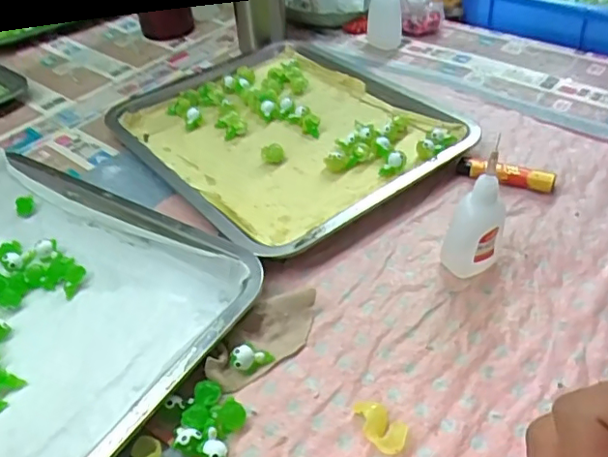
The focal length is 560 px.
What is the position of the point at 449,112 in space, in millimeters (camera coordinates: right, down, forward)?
(141, -112, 540)

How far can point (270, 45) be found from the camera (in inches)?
26.86

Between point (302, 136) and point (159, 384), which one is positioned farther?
point (302, 136)

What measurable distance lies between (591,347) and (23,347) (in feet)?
1.24

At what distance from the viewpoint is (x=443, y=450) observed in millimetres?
315

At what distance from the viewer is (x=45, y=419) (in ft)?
1.11

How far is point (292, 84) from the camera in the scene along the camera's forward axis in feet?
2.03

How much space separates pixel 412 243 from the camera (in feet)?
1.44

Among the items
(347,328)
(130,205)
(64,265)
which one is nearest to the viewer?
(347,328)

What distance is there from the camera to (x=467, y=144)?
0.49 metres

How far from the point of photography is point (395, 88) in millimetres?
574

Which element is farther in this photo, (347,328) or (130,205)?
(130,205)

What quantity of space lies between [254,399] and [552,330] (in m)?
0.20

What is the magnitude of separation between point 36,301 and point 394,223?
0.924 ft

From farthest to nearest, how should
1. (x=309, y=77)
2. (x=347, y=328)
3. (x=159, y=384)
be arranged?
(x=309, y=77) → (x=347, y=328) → (x=159, y=384)

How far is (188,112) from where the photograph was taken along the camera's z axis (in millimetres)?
581

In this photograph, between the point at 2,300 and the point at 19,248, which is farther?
the point at 19,248

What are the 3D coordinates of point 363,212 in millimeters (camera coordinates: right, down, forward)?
(48, -13, 444)

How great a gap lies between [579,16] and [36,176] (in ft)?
2.06

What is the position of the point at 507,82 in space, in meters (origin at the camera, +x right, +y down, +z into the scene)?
(0.219, -0.156, 0.599)

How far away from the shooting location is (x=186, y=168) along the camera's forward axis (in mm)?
528

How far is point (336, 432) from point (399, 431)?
1.45 inches

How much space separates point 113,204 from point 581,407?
38.5 cm
